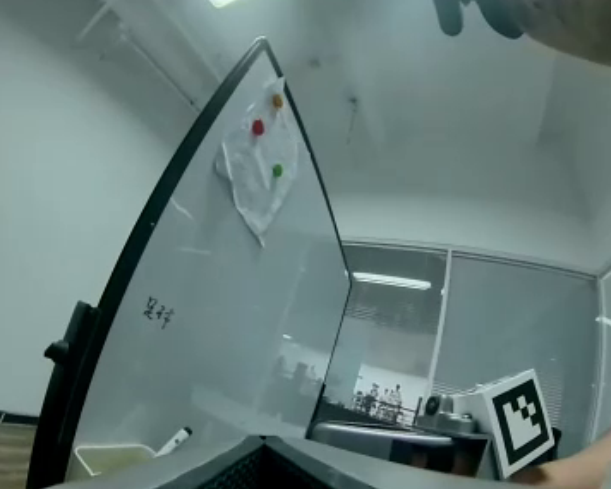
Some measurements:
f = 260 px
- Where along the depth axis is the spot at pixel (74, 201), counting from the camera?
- 5.1 ft
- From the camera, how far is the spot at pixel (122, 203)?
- 6.4 ft
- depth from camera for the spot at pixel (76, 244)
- 5.1 ft
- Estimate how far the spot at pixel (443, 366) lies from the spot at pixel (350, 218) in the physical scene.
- 4.8 ft
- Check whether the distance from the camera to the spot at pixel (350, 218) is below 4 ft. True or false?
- false
